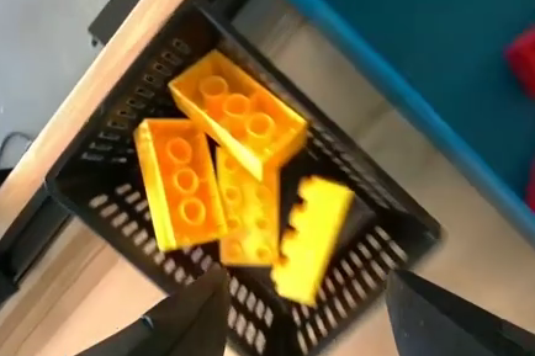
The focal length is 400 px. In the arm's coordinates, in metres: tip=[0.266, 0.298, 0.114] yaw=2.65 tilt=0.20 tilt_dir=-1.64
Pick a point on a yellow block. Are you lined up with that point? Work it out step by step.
Yellow block: pixel (318, 214)
Going straight down, the gripper lands at: (315, 225)
Offset right in the image ≈ 0.002 m
Offset up in the image ≈ 0.005 m
Image right, in the arm's axes = (cos(yaw), sin(yaw)) = (cos(2.65), sin(2.65)) = (-0.882, 0.472)
Image up, in the arm's axes = (-sin(yaw), cos(yaw)) = (-0.472, -0.882)
Move = offset right × image right + offset up × image up = 0.002 × (-0.882, 0.472) + 0.005 × (-0.472, -0.882) = (-0.004, -0.003) m
Target = tip + move = (0.266, 0.298) + (-0.004, -0.003) = (0.262, 0.295) m
Length of the move = √((-0.004)² + (-0.003)²) = 0.005 m
Lined up (within 0.02 m)? 0.005 < 0.02, so yes
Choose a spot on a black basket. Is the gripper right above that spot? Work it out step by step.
Black basket: pixel (282, 331)
Going straight down, the gripper lands at: (315, 225)
Offset right in the image ≈ -0.017 m
Offset up in the image ≈ -0.064 m
Image right, in the arm's axes = (cos(yaw), sin(yaw)) = (cos(2.65), sin(2.65)) = (-0.882, 0.472)
Image up, in the arm's axes = (-sin(yaw), cos(yaw)) = (-0.472, -0.882)
Move = offset right × image right + offset up × image up = -0.017 × (-0.882, 0.472) + (-0.064) × (-0.472, -0.882) = (0.045, 0.048) m
Target = tip + move = (0.266, 0.298) + (0.045, 0.048) = (0.311, 0.346) m
Length of the move = √(0.045² + 0.048²) = 0.066 m
Lined up (within 0.02 m)? 0.066 ≥ 0.02, so no
